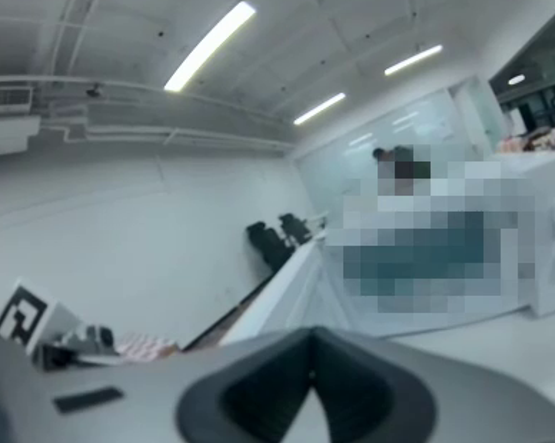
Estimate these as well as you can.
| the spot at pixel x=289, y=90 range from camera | 4.63 m. |
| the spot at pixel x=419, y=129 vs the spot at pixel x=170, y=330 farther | The spot at pixel x=419, y=129. |
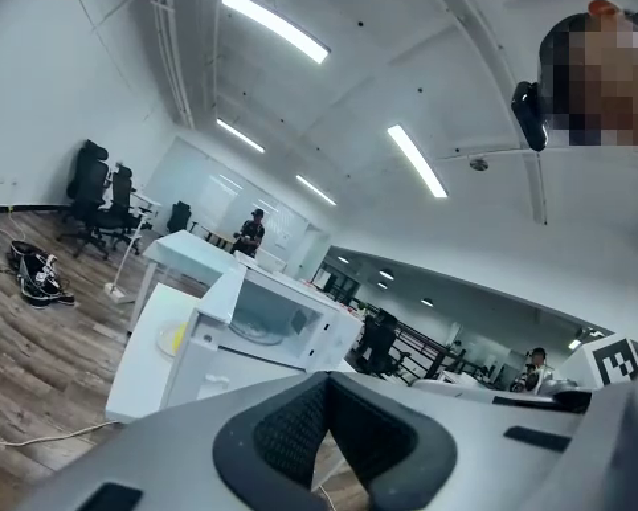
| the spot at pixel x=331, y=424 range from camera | 0.09 m. |
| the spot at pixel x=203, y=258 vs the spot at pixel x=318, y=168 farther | The spot at pixel x=318, y=168. |
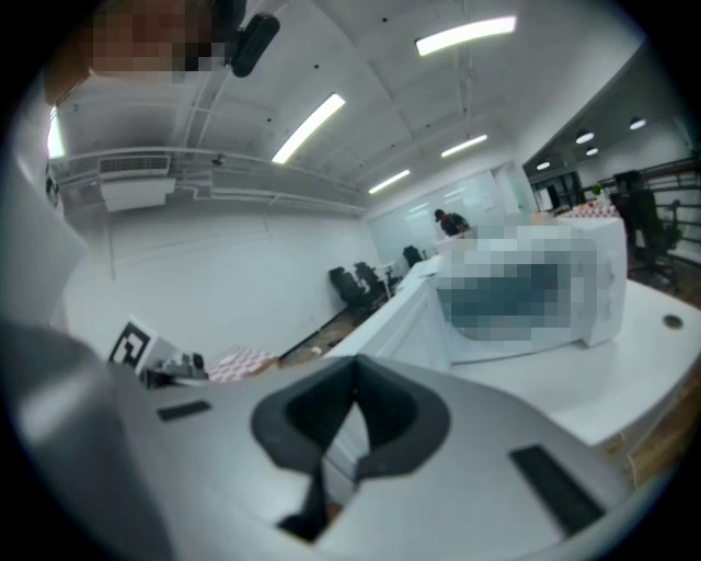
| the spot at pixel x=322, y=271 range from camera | 3.88 m. |
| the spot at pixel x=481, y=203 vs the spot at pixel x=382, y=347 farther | The spot at pixel x=481, y=203. |
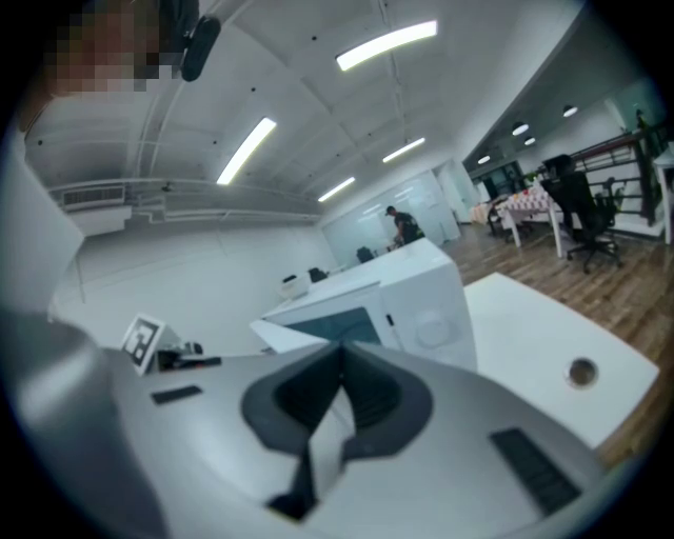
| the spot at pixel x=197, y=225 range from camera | 2.52 m. |
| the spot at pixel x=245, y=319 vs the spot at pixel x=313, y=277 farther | The spot at pixel x=313, y=277. |
